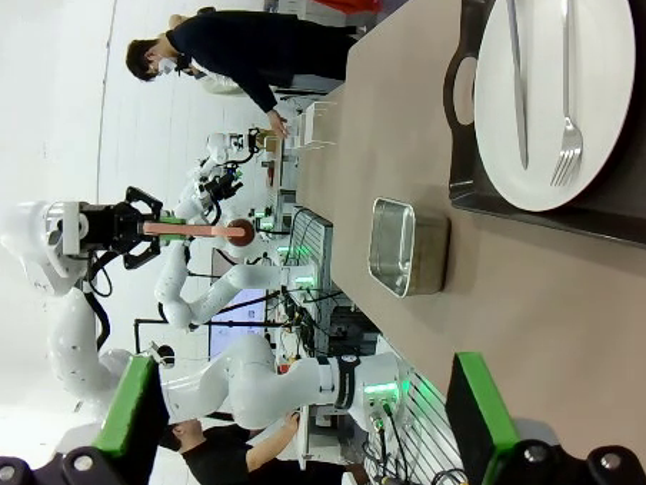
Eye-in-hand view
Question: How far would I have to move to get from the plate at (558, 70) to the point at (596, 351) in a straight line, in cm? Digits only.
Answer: 25.4

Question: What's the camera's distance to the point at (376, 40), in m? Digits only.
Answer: 1.052

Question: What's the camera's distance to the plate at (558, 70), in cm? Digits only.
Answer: 43.0

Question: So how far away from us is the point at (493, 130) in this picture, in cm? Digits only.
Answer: 53.5

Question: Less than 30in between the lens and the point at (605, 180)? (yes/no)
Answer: Yes.

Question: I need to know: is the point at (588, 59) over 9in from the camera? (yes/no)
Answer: Yes.

